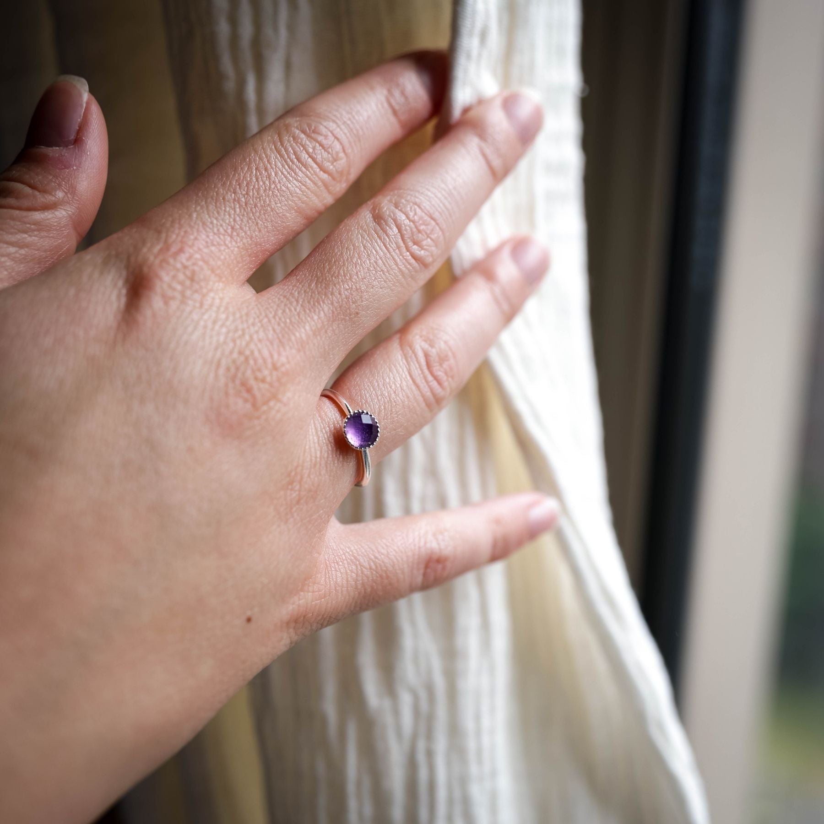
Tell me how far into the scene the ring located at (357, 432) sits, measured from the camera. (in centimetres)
Approximately 19 centimetres.
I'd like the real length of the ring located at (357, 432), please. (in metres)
around 0.02 metres
